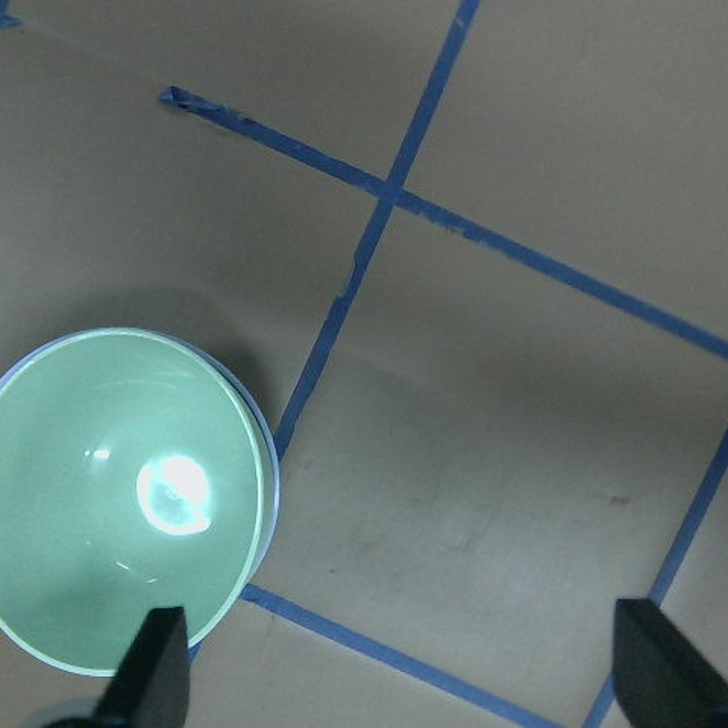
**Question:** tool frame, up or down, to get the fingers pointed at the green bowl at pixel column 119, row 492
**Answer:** down

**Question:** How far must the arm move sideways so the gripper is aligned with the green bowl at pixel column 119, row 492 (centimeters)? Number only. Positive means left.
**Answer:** 13.7

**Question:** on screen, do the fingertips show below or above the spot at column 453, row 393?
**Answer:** below

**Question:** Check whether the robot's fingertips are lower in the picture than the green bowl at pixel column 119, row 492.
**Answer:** yes

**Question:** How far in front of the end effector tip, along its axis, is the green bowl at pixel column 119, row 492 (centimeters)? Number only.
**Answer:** 22.7

